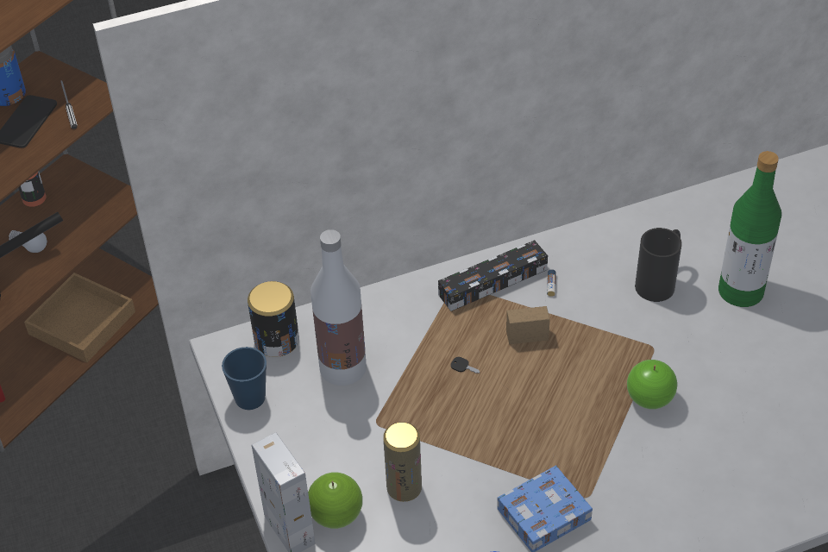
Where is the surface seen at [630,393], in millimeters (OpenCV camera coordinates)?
(335, 183, 2242)

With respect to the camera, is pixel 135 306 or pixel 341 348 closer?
pixel 341 348

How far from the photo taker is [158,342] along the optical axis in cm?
333.8

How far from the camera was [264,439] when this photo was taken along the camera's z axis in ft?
6.62

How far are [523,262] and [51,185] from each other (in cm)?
131.7

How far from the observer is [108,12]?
4.21 metres

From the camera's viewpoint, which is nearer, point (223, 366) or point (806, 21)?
point (223, 366)

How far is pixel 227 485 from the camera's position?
10.047ft

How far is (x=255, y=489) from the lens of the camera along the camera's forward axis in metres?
2.18

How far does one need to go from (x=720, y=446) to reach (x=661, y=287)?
1.005 feet

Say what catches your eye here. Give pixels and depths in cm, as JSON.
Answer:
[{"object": "bottle", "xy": [337, 316], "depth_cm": 218.9}, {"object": "box", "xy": [528, 324], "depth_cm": 232.8}]

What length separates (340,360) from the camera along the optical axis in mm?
2264

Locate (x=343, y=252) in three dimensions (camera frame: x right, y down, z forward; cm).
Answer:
(-13.5, -4.5, 276.8)

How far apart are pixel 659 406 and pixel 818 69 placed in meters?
1.03

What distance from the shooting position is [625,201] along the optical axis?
2.98 meters

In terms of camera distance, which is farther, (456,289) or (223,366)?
(456,289)

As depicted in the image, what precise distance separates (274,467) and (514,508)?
1.203ft

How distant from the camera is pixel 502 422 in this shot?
7.389ft
